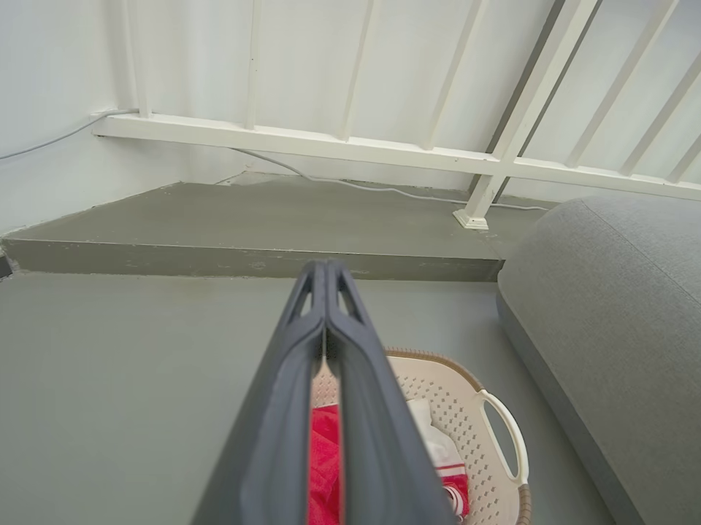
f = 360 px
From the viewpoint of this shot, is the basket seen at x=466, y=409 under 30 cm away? No.
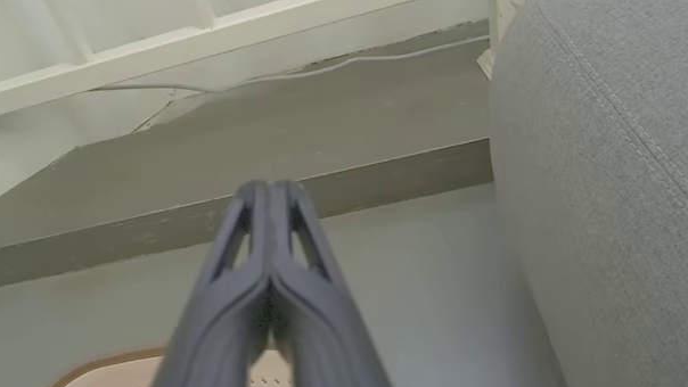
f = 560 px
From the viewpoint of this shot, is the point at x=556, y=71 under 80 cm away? Yes.
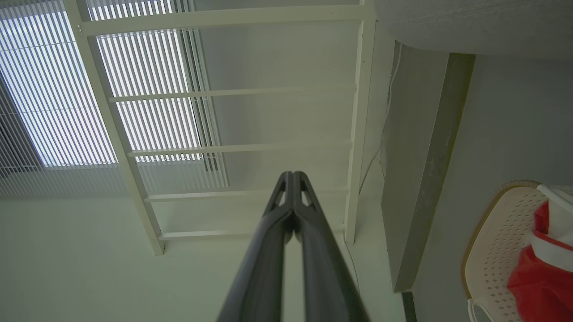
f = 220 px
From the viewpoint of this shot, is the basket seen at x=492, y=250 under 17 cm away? No.
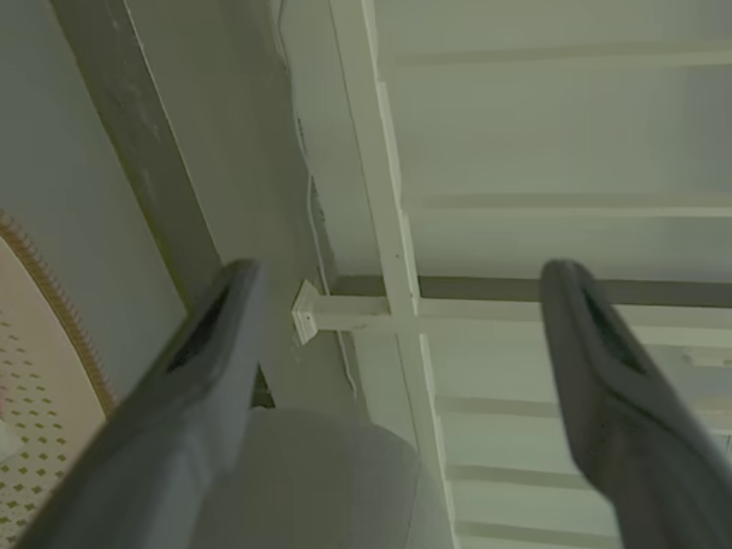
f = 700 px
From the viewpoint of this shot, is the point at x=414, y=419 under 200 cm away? Yes.
